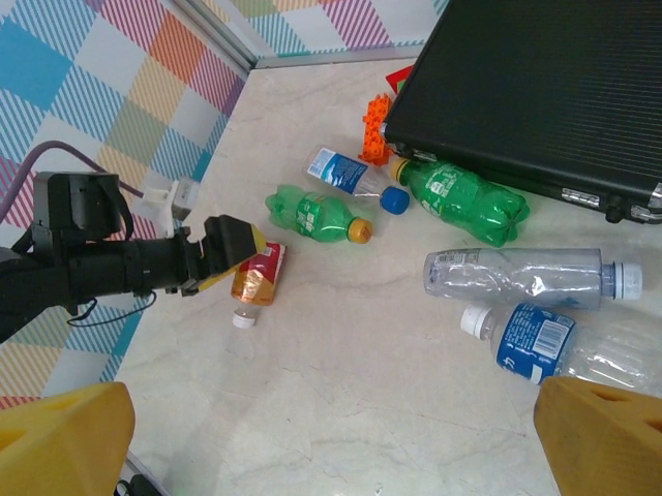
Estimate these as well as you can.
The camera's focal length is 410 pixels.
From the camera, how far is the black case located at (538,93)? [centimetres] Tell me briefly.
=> The camera is separated from the black case located at (538,93) by 40 cm.
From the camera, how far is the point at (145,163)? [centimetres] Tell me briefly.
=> The camera is separated from the point at (145,163) by 73 cm.
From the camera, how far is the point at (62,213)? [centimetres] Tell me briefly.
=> The camera is separated from the point at (62,213) by 36 cm.
